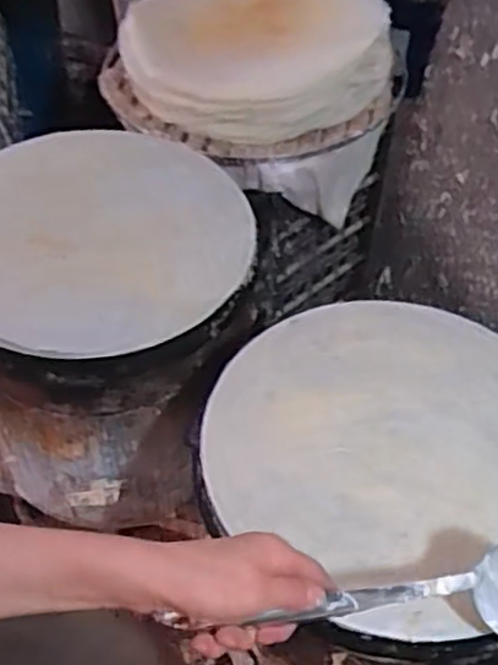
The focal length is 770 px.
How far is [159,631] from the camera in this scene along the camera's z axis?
1.531m

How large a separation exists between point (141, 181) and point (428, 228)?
44.3 centimetres

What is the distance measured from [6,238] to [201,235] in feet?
0.746

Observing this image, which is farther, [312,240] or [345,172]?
[312,240]

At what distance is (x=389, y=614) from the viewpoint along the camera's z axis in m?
0.645

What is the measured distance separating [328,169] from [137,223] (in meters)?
0.362

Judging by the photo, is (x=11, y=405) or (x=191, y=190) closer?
(x=11, y=405)

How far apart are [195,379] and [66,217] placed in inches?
9.62

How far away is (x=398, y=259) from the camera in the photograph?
129.0cm

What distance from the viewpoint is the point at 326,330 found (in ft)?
2.824

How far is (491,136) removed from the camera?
102.2 cm

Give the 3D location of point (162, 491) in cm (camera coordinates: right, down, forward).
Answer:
(-12.5, 22.8, 109.2)

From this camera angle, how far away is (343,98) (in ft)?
3.781

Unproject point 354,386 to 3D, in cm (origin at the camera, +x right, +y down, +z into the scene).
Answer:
(11.0, 5.7, 81.2)

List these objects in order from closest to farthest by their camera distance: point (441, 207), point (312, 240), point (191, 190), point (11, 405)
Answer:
point (11, 405) → point (191, 190) → point (441, 207) → point (312, 240)

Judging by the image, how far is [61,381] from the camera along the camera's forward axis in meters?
0.814

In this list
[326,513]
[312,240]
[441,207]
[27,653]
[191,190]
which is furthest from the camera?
[27,653]

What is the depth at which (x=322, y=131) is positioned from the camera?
1.173m

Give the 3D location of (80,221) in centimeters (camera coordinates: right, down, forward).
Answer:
(-20.0, -13.0, 92.8)

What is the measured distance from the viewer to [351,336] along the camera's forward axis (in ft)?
2.820

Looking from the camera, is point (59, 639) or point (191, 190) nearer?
point (191, 190)

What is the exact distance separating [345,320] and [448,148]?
0.363 meters

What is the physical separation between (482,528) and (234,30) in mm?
858
